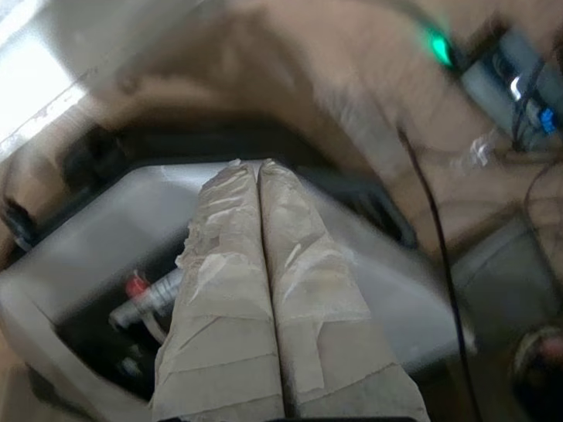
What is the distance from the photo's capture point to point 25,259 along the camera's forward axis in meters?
0.518

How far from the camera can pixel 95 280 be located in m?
0.558

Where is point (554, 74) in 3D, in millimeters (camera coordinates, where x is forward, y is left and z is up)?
(786, -397, 201)

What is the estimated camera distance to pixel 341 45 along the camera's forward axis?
2.366 ft

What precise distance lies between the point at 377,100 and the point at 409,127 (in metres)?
0.082

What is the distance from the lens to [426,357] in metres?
0.724

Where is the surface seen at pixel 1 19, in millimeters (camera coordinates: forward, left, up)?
(580, 351, 241)

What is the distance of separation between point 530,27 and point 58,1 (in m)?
0.664

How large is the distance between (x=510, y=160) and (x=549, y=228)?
20.7 centimetres

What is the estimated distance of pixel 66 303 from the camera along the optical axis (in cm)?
56.9

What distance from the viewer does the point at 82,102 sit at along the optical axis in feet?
2.200

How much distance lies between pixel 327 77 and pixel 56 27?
0.382 metres

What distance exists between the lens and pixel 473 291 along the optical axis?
1.074 m

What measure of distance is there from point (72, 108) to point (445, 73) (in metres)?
0.557

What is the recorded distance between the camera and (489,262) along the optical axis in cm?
103.2

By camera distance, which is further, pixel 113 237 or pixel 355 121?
pixel 355 121

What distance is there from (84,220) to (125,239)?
0.163 feet

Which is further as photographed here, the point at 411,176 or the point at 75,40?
the point at 411,176

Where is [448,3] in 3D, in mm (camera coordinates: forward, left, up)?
(723, -229, 288)

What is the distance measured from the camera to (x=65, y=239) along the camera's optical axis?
1.680 feet
